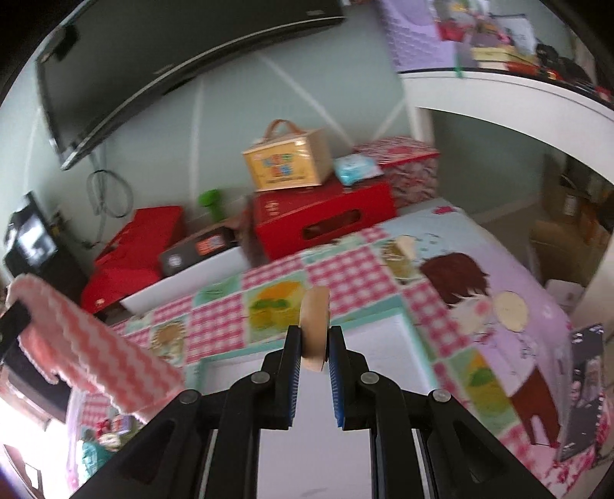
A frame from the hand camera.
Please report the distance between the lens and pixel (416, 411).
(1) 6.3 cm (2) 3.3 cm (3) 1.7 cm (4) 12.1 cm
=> 1
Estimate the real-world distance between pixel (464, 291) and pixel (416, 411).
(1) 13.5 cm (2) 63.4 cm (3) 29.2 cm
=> 3
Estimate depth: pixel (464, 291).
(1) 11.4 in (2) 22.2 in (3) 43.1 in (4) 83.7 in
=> 1
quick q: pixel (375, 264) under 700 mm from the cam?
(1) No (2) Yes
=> 2
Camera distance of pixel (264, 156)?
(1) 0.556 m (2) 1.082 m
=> 1
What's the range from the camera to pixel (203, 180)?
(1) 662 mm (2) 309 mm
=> 1
